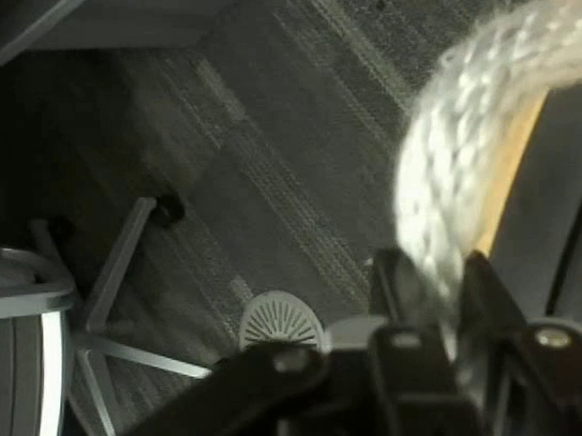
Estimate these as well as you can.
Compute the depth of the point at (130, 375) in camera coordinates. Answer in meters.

1.828

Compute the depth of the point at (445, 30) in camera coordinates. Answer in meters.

1.422

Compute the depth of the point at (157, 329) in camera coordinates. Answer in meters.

1.823

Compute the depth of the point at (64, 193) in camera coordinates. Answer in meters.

2.016

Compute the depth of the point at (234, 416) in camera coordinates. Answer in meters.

0.103

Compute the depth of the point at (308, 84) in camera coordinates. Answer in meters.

1.587

